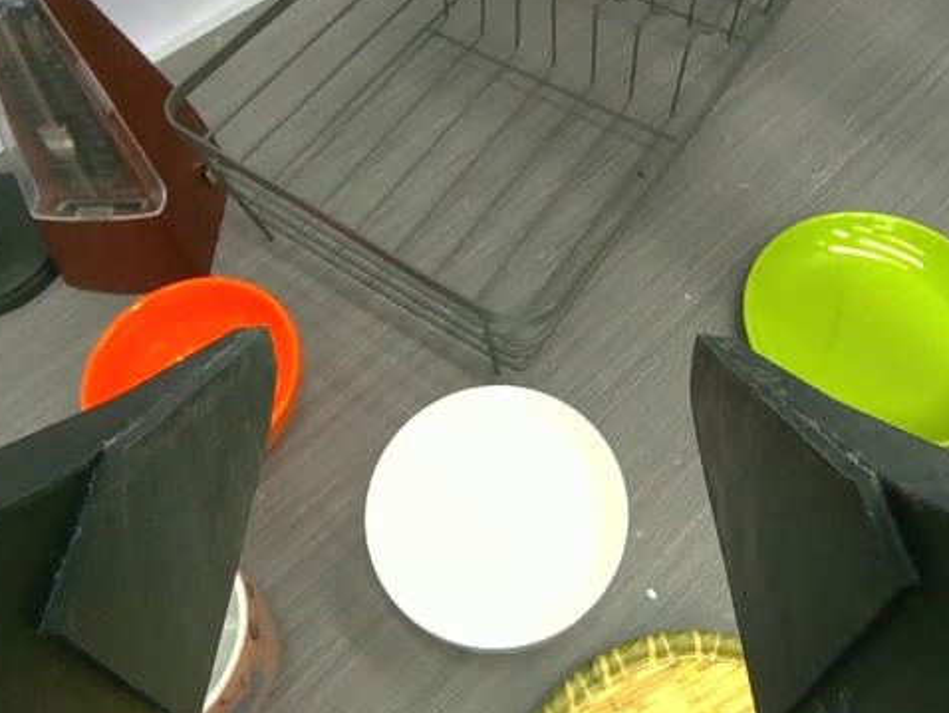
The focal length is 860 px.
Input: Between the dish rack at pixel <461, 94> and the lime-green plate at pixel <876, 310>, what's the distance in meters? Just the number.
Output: 0.309
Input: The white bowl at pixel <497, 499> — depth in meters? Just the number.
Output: 0.392
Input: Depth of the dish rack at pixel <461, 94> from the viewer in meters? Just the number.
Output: 0.614
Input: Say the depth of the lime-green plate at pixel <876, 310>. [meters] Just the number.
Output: 0.499
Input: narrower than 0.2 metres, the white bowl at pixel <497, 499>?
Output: Yep
